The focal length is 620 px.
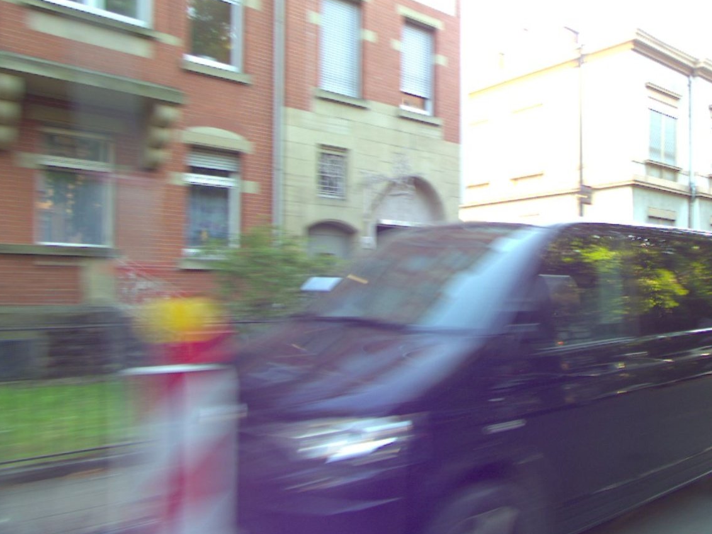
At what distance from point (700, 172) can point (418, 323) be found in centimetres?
2414

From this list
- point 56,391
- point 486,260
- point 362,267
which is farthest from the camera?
point 56,391

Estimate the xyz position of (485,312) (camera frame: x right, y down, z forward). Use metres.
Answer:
(0.60, 0.20, 2.85)

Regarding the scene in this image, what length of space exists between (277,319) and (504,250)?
157cm

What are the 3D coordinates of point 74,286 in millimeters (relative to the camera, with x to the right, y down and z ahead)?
(-4053, 280, 9475)

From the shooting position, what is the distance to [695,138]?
2304cm

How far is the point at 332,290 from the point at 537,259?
1295mm

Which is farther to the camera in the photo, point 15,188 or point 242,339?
point 15,188

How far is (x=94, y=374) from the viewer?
372 inches

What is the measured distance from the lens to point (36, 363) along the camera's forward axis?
8972mm

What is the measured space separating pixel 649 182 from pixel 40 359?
19.3 metres

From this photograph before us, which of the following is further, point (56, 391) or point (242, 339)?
point (56, 391)

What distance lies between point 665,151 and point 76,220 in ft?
64.1

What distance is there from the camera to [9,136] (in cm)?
1032

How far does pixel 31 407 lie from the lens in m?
6.91

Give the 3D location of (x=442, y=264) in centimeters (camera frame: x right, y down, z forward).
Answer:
(46, -1, 328)

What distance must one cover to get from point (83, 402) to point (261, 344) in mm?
4597

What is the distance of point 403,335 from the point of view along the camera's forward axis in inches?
111

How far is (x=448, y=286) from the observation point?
3.12 m

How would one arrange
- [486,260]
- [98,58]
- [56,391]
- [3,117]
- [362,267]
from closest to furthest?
[98,58] < [486,260] < [362,267] < [56,391] < [3,117]

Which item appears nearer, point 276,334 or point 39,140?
point 276,334

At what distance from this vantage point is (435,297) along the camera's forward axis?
10.1 ft

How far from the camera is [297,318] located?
11.7 ft
